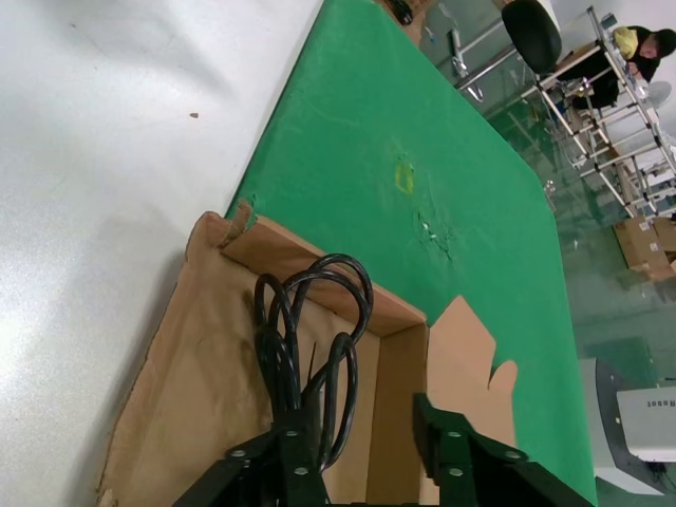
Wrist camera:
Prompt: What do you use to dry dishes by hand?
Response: A dish towel.

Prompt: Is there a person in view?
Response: Yes, in the background.

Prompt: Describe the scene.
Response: A black gripper is positioned over an open cardboard box holding a looped black cable. The box rests across a white surface and a green one. In the background there are metal frames, more cardboard boxes and a person in a dark cap.

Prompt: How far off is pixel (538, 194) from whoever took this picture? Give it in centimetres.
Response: 80.4 cm

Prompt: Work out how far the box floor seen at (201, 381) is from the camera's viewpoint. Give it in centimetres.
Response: 26.0 cm

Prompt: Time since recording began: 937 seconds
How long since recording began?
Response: It has been 937 seconds since recording began.

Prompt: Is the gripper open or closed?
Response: It's open.

